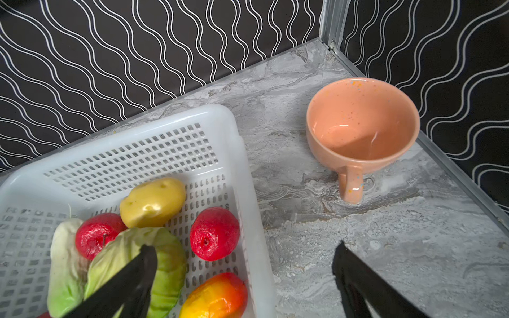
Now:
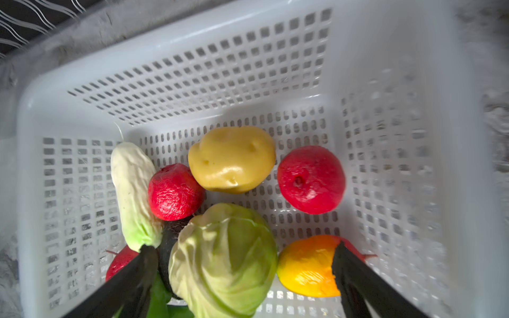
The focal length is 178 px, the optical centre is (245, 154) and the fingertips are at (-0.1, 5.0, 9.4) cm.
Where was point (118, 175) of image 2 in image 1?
[57, 244]
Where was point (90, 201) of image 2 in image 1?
out of view
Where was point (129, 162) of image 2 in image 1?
[70, 232]
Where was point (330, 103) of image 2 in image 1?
[227, 172]
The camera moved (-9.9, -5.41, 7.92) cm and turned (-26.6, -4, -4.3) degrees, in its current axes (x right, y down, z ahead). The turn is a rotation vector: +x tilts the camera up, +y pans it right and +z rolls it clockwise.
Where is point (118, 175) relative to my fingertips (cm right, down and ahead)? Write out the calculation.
In image 1: (57, 244)
Lens distortion: small, but non-square pixels can throw off triangulation
Depth: about 21.3 cm
Right of the camera = (x - centre x) * depth / focal length = (118 - 245) * 21.3 / 178 = -15.2 cm
Down from the camera = (y - centre y) * depth / focal length = (175 - 154) * 21.3 / 178 = 2.5 cm
From the fingertips = (right, down, depth) - fingertips = (-15.2, 2.5, 21.3) - (-0.1, 5.0, 9.4) = (-15.1, -2.5, 11.9) cm
Would the fingertips close on that exact spot? no
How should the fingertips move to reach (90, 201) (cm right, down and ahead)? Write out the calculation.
In image 1: out of view, so can't triangulate
Depth: about 21.5 cm
Right of the camera: about -18.7 cm
Down from the camera: about 5.3 cm
From the fingertips = (right, down, depth) - fingertips = (-18.7, 5.3, 21.5) - (-0.1, 5.0, 9.4) = (-18.6, 0.3, 12.1) cm
Would the fingertips close on that exact spot? no
